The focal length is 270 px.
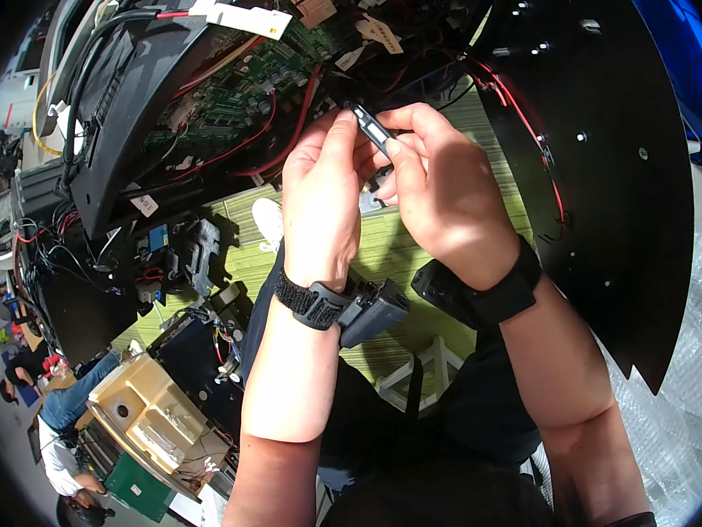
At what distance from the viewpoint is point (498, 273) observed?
5.51 inches

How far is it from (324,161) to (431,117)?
0.241 ft

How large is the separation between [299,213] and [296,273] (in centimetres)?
4.0

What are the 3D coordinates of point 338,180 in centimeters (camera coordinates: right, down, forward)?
(-0.8, -5.2, 16.4)

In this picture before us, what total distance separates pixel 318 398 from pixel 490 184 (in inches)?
8.54

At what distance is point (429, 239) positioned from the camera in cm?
15.3

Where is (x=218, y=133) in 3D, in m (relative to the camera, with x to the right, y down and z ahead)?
(-0.115, -0.109, 0.192)

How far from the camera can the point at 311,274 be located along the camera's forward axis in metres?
0.177

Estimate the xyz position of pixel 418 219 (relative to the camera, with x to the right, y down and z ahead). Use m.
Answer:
(0.040, -0.026, 0.154)

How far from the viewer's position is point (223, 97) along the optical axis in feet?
0.482

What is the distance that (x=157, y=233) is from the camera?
1.965ft

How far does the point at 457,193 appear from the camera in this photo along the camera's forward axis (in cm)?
13.7

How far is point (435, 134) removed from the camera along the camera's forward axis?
0.469 ft

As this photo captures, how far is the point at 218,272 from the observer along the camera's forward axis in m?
0.834

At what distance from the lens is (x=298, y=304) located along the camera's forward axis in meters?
0.181

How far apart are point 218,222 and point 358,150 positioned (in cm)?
69.2

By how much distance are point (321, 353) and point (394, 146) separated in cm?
16.7
